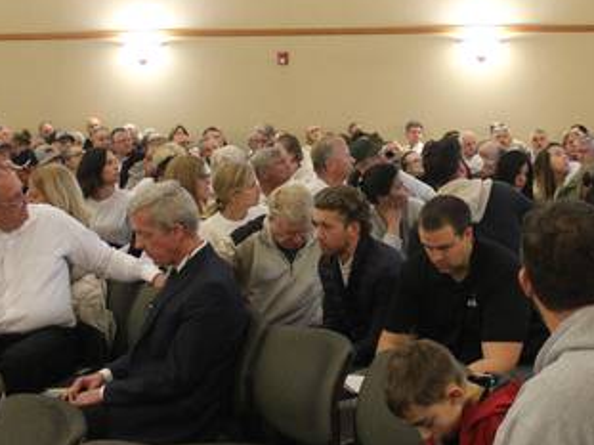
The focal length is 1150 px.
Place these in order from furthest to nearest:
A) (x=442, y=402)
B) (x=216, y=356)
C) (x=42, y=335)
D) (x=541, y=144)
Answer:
(x=541, y=144), (x=42, y=335), (x=216, y=356), (x=442, y=402)

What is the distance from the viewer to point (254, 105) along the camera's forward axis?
586 inches

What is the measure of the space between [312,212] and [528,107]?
1010 centimetres

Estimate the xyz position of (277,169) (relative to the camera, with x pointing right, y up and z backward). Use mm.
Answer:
(-92, 269, -5797)

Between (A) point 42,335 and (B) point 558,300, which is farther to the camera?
(A) point 42,335

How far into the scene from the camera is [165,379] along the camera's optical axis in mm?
3805

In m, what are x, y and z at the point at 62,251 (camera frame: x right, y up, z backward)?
(-0.95, -0.11, -4.89)

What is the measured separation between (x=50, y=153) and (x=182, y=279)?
802 centimetres

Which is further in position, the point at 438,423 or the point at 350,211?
the point at 350,211

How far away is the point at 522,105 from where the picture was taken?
46.2 feet

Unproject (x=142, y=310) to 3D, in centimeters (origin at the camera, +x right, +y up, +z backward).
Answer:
(-60, -34, -475)

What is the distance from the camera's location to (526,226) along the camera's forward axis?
2.16 meters

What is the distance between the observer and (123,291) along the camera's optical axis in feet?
16.7

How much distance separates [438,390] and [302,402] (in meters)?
1.19

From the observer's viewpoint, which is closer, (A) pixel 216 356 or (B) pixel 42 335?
(A) pixel 216 356

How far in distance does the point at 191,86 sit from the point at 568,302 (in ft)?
43.5

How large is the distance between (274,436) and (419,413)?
1.49 m

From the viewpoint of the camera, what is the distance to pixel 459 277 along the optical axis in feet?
12.1

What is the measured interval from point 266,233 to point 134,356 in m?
0.80

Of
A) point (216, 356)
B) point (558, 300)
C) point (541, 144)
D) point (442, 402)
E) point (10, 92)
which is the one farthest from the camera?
point (10, 92)

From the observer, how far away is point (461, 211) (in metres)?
3.51

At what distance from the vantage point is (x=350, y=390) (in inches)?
154

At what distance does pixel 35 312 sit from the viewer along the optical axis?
4.83 meters
